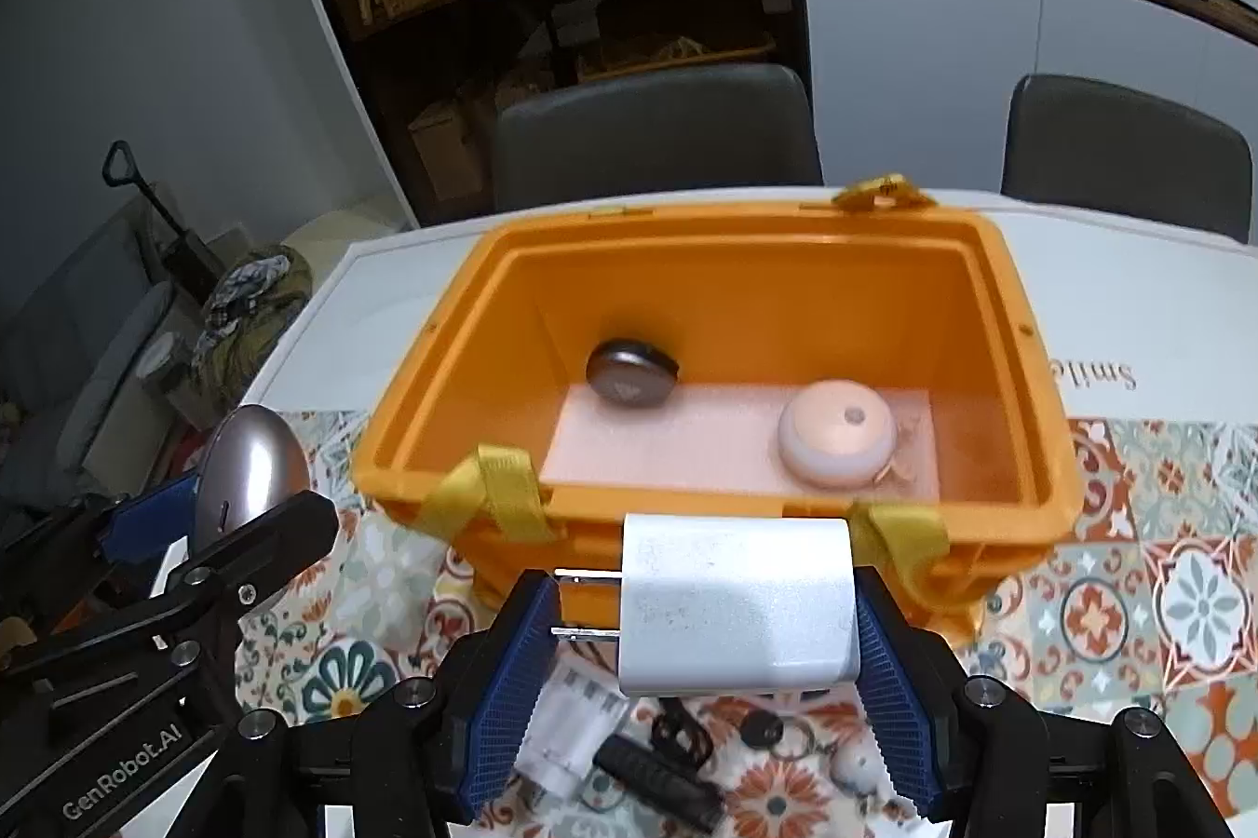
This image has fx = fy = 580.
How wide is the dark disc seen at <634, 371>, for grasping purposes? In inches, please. 2.3
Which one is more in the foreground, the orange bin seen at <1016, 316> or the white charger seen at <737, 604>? white charger
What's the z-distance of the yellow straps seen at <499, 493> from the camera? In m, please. 0.195
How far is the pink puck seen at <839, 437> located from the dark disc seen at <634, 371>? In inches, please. 5.2
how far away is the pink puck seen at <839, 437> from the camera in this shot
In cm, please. 32.0
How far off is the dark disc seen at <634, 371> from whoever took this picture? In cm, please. 35.9
